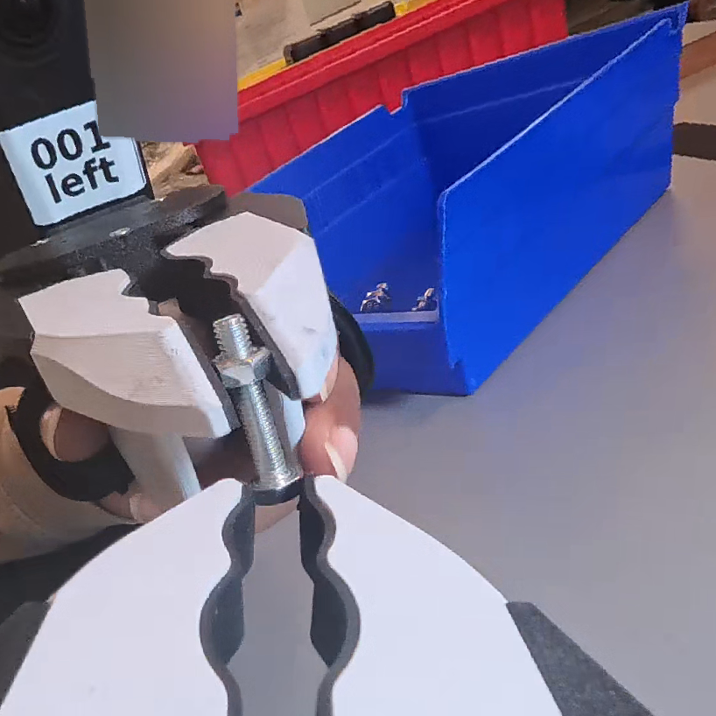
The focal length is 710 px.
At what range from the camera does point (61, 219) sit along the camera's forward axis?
236 mm

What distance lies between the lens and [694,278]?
418 millimetres

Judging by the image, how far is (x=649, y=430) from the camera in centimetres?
30.7

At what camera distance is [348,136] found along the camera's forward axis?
0.587 m

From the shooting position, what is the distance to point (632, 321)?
397 millimetres
